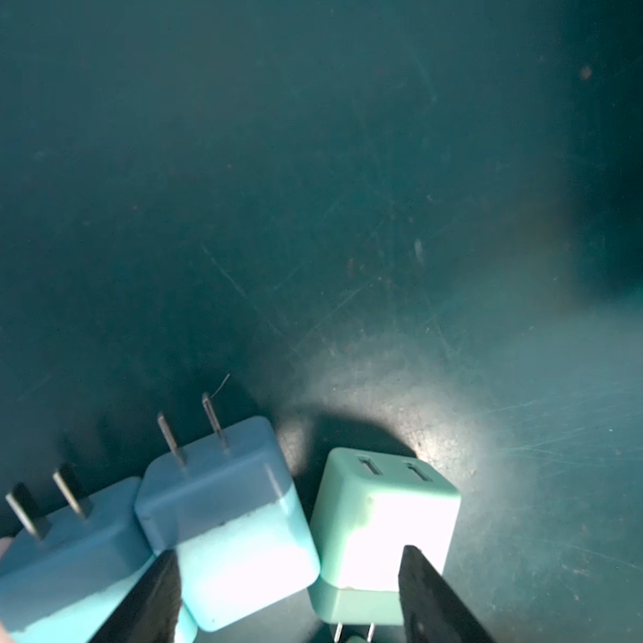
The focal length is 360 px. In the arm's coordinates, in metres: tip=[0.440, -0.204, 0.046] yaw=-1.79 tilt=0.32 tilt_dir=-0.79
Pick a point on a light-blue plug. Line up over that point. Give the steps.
Light-blue plug: at (227, 517)
Spot straight below the gripper: (288, 534)
Offset right in the picture ≈ -0.016 m
Offset up in the picture ≈ 0.008 m
Picture right, in the arm's axes = (cos(yaw), sin(yaw)) = (cos(-1.79), sin(-1.79)) = (-0.217, -0.976)
Picture up, in the arm's axes = (-sin(yaw), cos(yaw)) = (0.976, -0.217)
Move = offset right · picture right + offset up · picture up = -0.016 · (-0.217, -0.976) + 0.008 · (0.976, -0.217) = (0.011, 0.014) m
Target = tip + move = (0.440, -0.204) + (0.011, 0.014) = (0.451, -0.190) m
Length of the move = √(0.011² + 0.014²) = 0.018 m
Lined up to begin with (within 0.02 m)? 0.018 < 0.02, so yes
